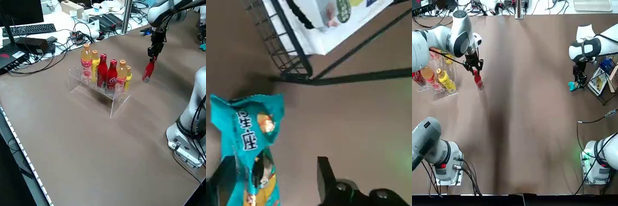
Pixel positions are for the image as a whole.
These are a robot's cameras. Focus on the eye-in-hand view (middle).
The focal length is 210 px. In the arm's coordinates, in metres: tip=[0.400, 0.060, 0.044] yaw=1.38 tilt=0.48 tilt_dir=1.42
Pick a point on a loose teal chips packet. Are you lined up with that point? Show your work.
Loose teal chips packet: pixel (250, 149)
Going straight down, the gripper lands at: (260, 147)
Offset right in the image ≈ -0.027 m
Offset up in the image ≈ 0.022 m
Image right, in the arm's axes = (cos(yaw), sin(yaw)) = (cos(1.38), sin(1.38)) = (0.190, 0.982)
Image up, in the arm's axes = (-sin(yaw), cos(yaw)) = (-0.982, 0.190)
Move = offset right × image right + offset up × image up = -0.027 × (0.190, 0.982) + 0.022 × (-0.982, 0.190) = (-0.027, -0.022) m
New position = tip + move = (0.400, 0.060) + (-0.027, -0.022) = (0.373, 0.038) m
Length of the move = √((-0.027)² + (-0.022)²) = 0.035 m
Lined up (within 0.02 m)? 0.035 ≥ 0.02, so no
